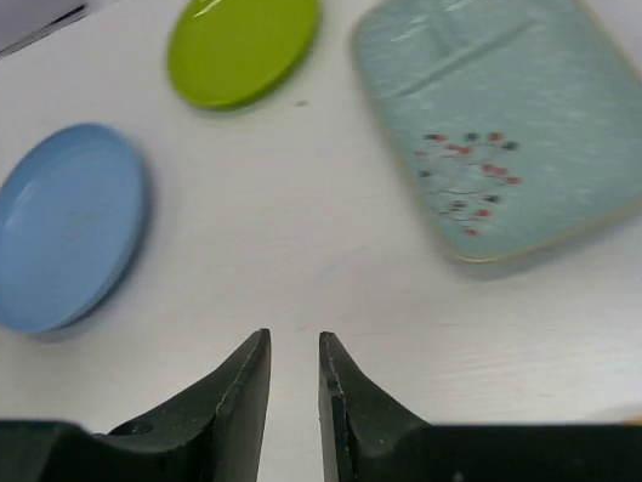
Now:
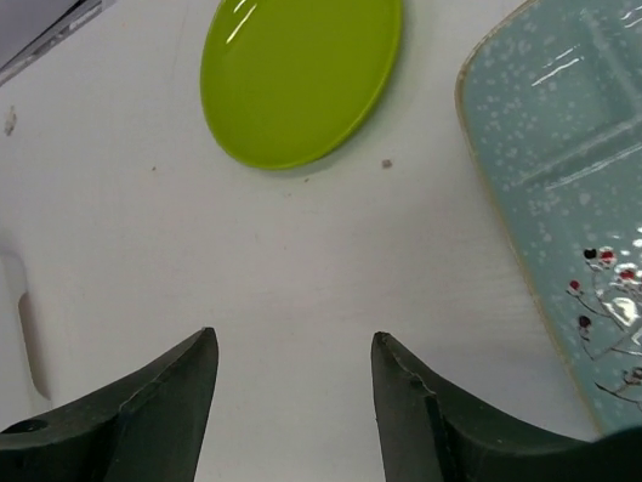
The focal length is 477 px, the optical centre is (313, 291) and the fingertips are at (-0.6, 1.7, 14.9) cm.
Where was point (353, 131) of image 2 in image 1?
[278, 78]
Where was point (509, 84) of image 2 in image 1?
[382, 42]
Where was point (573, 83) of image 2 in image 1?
[418, 41]
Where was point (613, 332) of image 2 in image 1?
[442, 180]
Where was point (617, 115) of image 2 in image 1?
[443, 56]
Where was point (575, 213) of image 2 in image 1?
[420, 113]
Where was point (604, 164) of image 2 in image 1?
[437, 84]
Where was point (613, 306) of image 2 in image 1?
[443, 166]
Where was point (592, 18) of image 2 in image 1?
[428, 6]
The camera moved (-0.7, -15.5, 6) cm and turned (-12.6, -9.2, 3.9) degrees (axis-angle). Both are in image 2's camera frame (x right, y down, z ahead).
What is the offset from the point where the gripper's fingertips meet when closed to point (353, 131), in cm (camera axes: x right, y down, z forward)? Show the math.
In image 1: (278, 78)
Lens distortion: small
Corrected for the turn = (278, 78) rotated by (12.6, 9.2, -3.9) degrees = (335, -63)
Disparity in y = -63 - 131 = -194 px
Pixels from centre = -63 - 291 = -354 px
Depth = (focal length · move down - pixels from centre · move ahead) / disparity = (477 · (-15.5) - (-354) · 6) / (-194) = (-7393.5 - (-2124)) / (-194) = -5269.5 / (-194) = 27.2 cm
Right of the camera = (x - centre x) · depth / focal length = (353 - 313) · 27.2 / 477 = 2.3 cm
Down from the camera = (y - centre y) · depth / focal length = (131 - 291) · 27.2 / 477 = -9.1 cm
From the fingertips = (right, down, depth) - fingertips = (2.3, -9.1, 27.2) - (-0.6, 1.7, 14.9) = (2.9, -10.8, 12.3) cm
Would closing now pinch that exact spot? no
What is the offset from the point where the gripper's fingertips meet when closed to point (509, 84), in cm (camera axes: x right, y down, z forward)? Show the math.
In image 1: (382, 42)
Lens distortion: small
Corrected for the turn = (382, 42) rotated by (12.6, 9.2, -3.9) degrees = (456, -134)
Disparity in y = -134 - 84 = -218 px
Pixels from centre = -134 - 291 = -425 px
Depth = (focal length · move down - pixels from centre · move ahead) / disparity = (477 · (-15.5) - (-425) · 6) / (-218) = (-7393.5 - (-2550)) / (-218) = -4843.5 / (-218) = 22.2 cm
Right of the camera ≈ 9.2 cm
Down from the camera ≈ -9.8 cm
From the fingertips = (right, down, depth) - fingertips = (9.2, -9.8, 22.2) - (-0.6, 1.7, 14.9) = (9.8, -11.5, 7.3) cm
Would closing now pinch that exact spot? no
